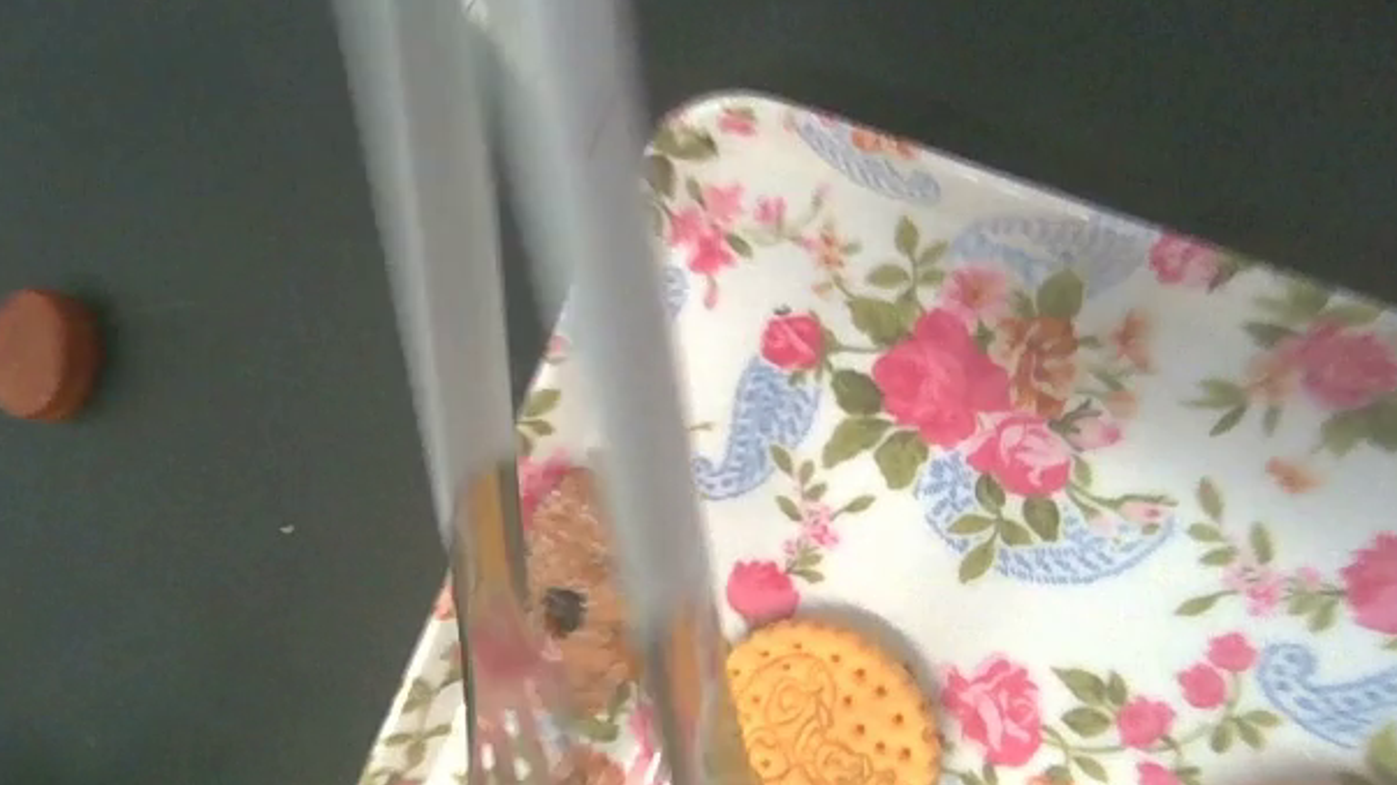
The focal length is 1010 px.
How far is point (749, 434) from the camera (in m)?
0.217
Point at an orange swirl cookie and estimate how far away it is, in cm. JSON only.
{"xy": [844, 744], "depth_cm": 19.7}
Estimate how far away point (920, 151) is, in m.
0.187
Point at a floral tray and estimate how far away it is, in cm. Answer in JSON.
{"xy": [1157, 471], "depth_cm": 17.7}
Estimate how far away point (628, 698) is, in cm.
22.7
